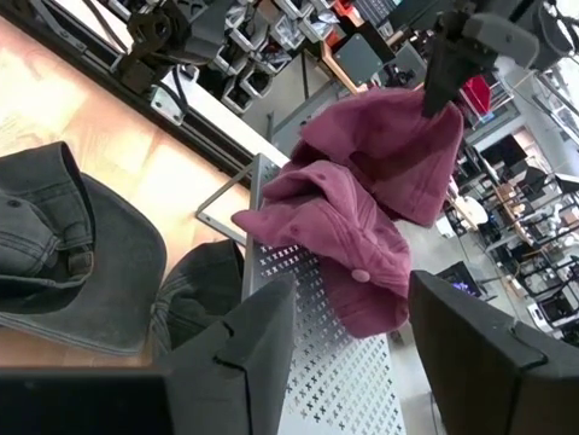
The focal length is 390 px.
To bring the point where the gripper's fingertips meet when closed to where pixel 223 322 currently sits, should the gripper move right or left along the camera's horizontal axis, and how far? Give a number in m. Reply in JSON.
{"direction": "left", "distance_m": 0.030}

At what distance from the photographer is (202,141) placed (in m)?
0.621

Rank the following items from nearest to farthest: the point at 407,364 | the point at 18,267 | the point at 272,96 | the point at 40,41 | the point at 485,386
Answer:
the point at 485,386
the point at 18,267
the point at 40,41
the point at 407,364
the point at 272,96

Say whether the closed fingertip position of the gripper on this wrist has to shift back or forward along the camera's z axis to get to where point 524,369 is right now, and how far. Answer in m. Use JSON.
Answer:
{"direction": "back", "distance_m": 0.054}

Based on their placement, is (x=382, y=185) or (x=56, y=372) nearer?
(x=56, y=372)

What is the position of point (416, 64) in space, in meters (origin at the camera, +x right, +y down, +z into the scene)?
(0.993, -1.188, 2.949)

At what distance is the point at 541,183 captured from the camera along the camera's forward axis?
4324mm

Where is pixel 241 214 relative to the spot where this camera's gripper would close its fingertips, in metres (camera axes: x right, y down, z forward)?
(-0.062, -0.022, 0.267)

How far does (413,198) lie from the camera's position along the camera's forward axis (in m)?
0.427

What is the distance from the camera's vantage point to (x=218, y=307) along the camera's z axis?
0.462m

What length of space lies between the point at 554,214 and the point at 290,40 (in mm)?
3848

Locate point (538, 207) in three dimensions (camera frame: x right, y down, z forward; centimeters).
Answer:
(292.5, -12.2, 433.9)

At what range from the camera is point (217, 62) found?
2.156m

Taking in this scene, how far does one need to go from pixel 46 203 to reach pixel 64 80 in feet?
0.710

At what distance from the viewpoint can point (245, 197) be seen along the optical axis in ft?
2.164

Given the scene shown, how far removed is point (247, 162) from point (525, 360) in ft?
2.173

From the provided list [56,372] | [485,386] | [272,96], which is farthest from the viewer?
[272,96]

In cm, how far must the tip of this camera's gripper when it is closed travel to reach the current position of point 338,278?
32.2

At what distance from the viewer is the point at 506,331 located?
6.6 cm

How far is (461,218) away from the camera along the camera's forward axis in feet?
10.470

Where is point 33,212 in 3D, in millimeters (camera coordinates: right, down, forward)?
(-221, -5, 346)

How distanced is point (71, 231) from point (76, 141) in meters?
0.140

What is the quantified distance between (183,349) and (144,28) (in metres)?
0.544

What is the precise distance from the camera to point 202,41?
1.660 ft

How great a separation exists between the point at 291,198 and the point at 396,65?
287.7cm

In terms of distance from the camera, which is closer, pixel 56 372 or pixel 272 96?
pixel 56 372

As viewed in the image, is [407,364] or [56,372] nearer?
[56,372]
